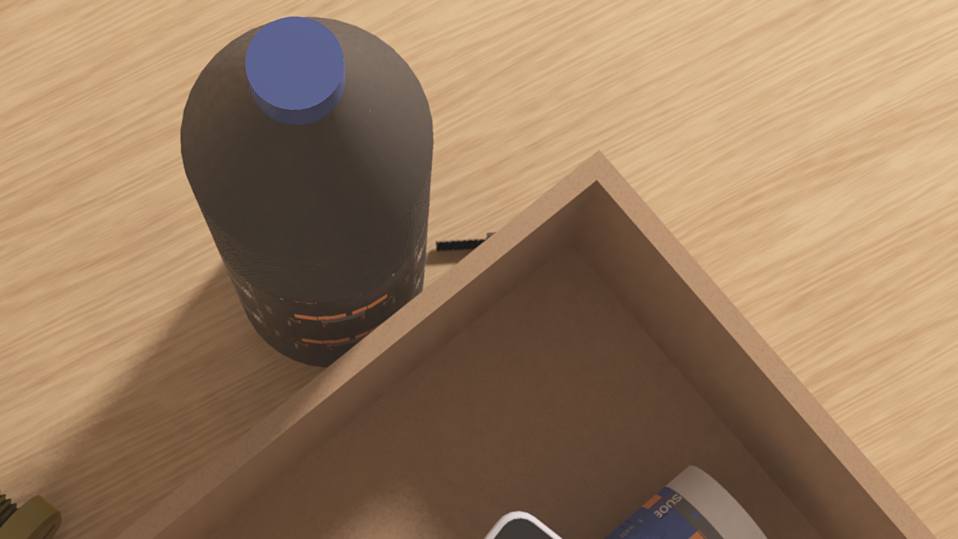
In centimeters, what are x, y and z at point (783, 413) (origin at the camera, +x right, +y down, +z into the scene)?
(12.6, 6.0, 74.4)

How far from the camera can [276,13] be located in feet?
2.88

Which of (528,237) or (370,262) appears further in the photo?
(528,237)

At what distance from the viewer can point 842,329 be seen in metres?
0.85

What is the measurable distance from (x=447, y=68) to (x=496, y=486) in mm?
205

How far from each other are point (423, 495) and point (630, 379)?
0.11m

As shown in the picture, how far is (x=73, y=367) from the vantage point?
83.5cm

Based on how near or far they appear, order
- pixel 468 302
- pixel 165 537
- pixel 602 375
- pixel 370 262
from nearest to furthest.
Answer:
pixel 370 262
pixel 165 537
pixel 468 302
pixel 602 375

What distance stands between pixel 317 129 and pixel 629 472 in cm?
32.5

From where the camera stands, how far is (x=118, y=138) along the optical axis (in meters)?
0.86

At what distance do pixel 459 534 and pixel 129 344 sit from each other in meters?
0.18

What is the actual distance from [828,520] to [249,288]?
0.28 meters

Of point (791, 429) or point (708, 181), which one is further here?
point (708, 181)

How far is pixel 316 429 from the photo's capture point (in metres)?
0.77

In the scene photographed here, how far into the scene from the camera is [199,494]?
706mm

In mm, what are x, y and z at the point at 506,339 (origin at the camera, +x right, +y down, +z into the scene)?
(13, 33, 844)

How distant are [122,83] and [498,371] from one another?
0.752ft

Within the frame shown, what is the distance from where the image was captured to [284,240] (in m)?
0.61

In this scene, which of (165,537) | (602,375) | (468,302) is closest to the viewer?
(165,537)

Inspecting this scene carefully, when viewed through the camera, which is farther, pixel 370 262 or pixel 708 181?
pixel 708 181

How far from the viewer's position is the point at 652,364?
84.4 cm

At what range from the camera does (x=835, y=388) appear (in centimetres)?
84.9

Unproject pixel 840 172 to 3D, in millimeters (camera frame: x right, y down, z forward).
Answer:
(176, -47, 872)
